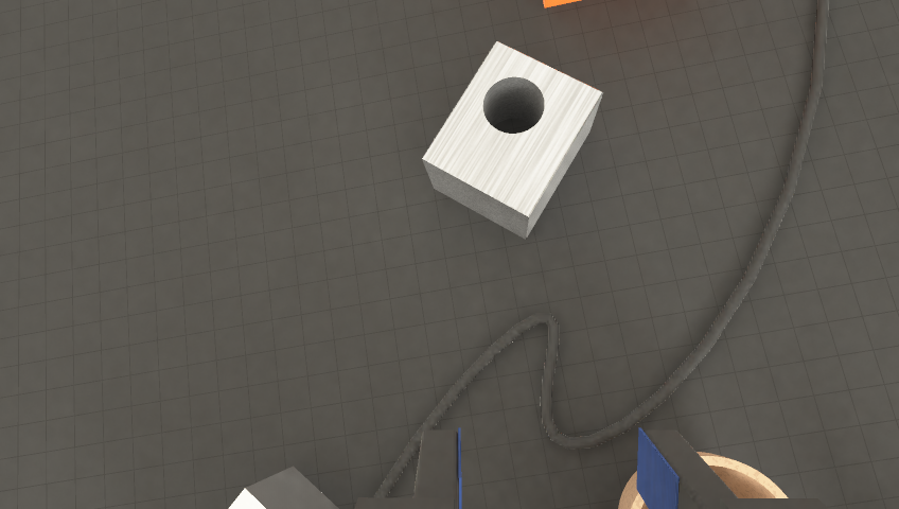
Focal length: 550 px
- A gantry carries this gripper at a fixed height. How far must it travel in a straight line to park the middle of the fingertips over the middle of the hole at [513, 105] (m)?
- around 0.134 meters
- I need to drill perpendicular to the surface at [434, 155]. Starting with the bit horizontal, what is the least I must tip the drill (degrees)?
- around 89 deg
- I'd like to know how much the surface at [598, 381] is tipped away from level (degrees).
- around 0 deg
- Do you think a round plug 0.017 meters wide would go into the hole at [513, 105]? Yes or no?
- yes
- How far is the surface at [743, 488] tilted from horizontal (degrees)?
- around 80 deg
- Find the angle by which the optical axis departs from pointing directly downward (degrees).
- around 13 deg
